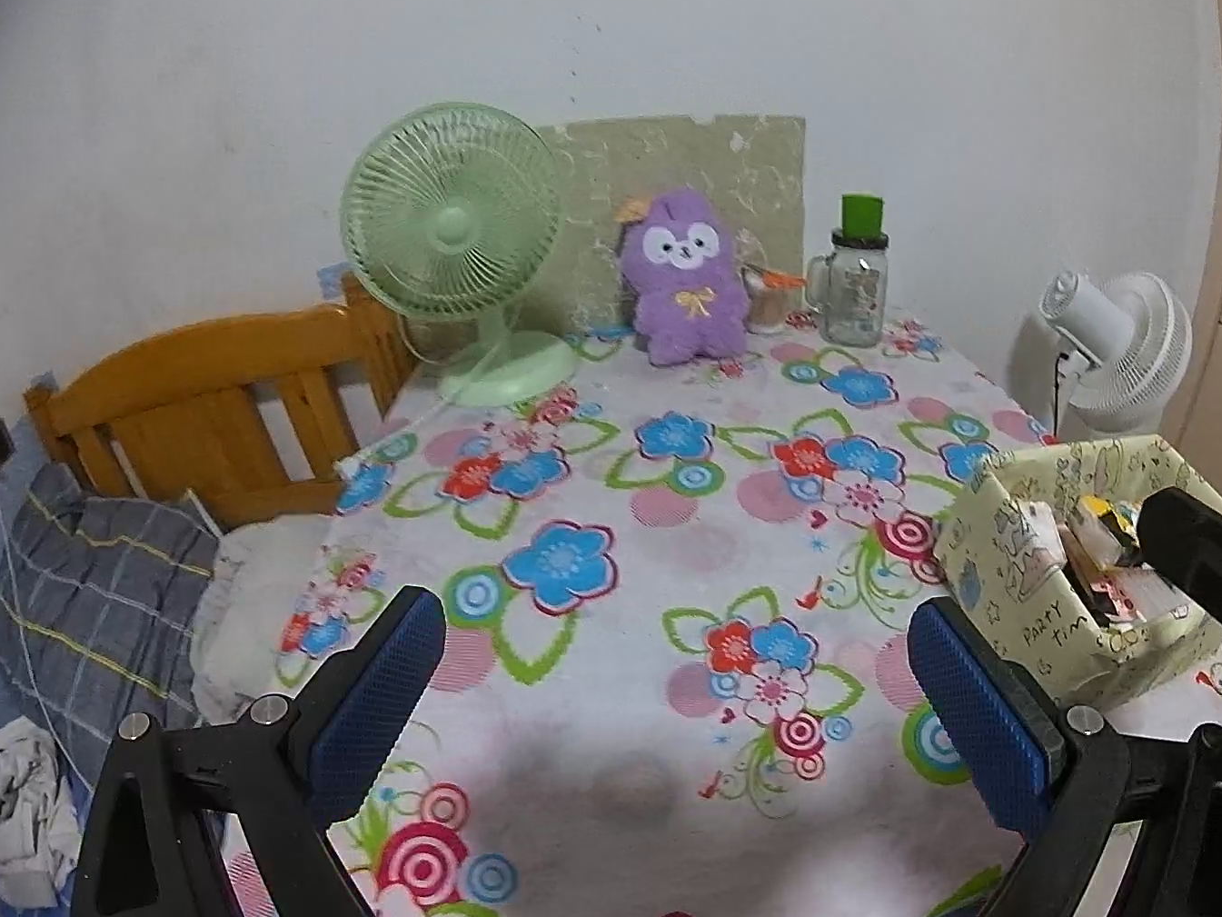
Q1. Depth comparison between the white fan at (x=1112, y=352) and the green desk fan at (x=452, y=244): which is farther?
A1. the white fan

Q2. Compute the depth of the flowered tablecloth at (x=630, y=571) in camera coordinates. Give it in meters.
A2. around 0.385 m

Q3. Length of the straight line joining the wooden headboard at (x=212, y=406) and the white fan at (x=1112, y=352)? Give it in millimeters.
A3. around 1443 mm

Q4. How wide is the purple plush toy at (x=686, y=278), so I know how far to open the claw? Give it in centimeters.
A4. around 12.8 cm

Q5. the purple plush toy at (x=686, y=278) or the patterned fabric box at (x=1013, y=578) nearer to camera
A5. the patterned fabric box

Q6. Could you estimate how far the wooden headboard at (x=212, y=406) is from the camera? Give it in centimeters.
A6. around 66.7 cm

